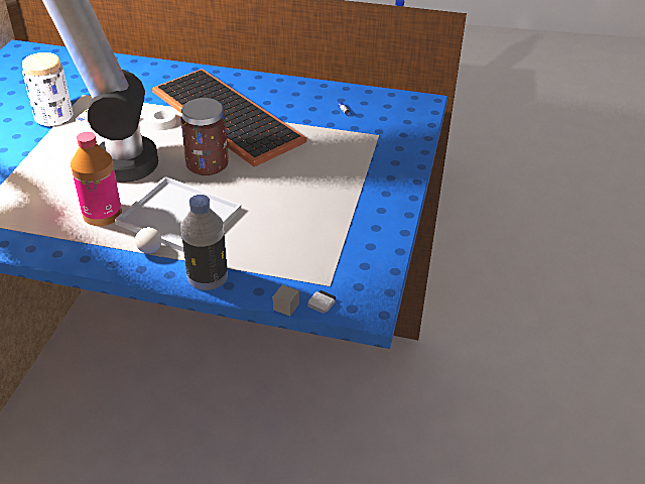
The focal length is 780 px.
Measured point to point, the plug near 321,301 and the bottle near 204,245 are 0.20 m apart.
Looking through the camera, the jar near 46,89 is about 1.50 m away.
The camera is separated from the plug near 321,301 by 1.19 m.
Measured from the camera, the closer of the bottle near 204,245 and pixel 60,146 is the bottle near 204,245.
Between pixel 143,263 and pixel 257,106, the one closer to the camera is pixel 143,263.
Going straight from the jar near 46,89 to pixel 450,465 covers 1.30 m.
